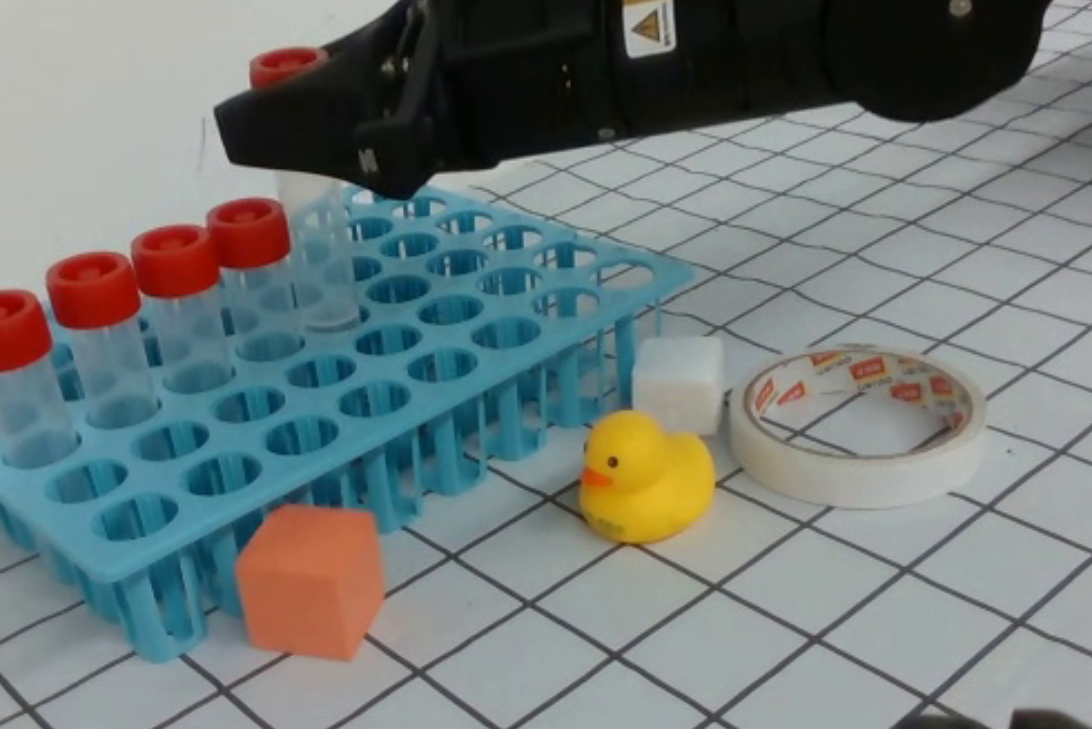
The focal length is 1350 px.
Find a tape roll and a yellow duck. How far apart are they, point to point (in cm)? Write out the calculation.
Tape roll: at (863, 482), depth ≈ 48.4 cm
Yellow duck: at (647, 487), depth ≈ 47.4 cm
Offset across the image ≈ 7.8 cm
Depth offset = 48.4 − 47.4 = 1.0 cm
Distance = √(offset across the image² + depth offset²) = √(7.8² + 1.0²) = 7.9 cm
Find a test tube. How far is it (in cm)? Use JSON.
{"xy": [3, 337], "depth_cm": 44.7}
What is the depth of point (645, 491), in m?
0.47
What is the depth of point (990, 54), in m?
0.37
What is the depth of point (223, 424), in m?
0.48
